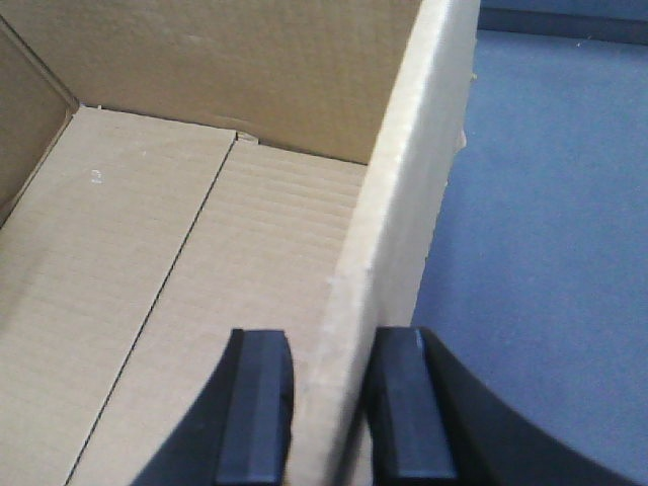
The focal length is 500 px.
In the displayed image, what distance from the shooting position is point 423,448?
0.07m

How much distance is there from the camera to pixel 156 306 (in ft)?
1.03

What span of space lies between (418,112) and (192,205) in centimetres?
26.4

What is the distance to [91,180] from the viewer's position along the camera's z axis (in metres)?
0.38

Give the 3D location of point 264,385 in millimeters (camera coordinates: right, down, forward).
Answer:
(-10, 27, 86)

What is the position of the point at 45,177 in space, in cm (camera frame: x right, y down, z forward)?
(-21.5, -3.8, 39.2)

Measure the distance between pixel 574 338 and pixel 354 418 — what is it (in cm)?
49.7

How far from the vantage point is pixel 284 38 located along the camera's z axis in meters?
0.27

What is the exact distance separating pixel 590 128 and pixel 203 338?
23.82 inches

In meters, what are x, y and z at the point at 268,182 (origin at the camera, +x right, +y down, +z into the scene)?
(-0.037, -0.030, 0.343)

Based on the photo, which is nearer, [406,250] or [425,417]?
[425,417]

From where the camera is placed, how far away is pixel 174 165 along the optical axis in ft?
1.20

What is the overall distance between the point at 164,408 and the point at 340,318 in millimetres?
233

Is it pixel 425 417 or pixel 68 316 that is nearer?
pixel 425 417

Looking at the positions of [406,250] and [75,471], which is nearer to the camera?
[406,250]

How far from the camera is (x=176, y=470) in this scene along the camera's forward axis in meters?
0.07

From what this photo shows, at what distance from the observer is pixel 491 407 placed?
0.08m

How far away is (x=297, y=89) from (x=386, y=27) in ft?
0.25

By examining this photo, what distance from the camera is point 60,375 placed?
30.6 centimetres

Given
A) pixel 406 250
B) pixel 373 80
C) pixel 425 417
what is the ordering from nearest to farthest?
pixel 425 417 → pixel 406 250 → pixel 373 80

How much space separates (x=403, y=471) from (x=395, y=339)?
30mm

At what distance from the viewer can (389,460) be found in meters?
0.07

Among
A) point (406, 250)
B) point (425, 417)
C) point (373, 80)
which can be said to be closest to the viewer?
point (425, 417)
